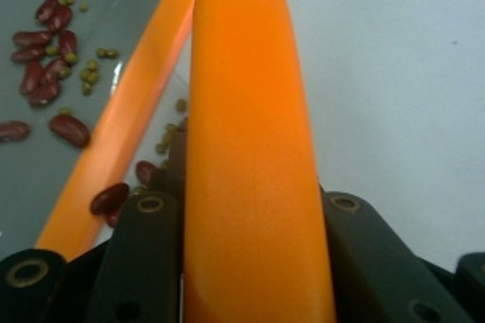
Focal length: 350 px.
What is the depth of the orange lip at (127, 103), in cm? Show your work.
Real size ≈ 1.9 cm
Edges: (111, 95), (151, 115)
Size in pixels = √((151 − 111)² + (115 − 95)²) = 45 px
Depth = focal length × real size / size in pixels = 350 × 1.9 / 45 = 14.8 cm
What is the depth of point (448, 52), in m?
0.150
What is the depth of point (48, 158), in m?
0.138
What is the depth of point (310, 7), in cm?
16.2
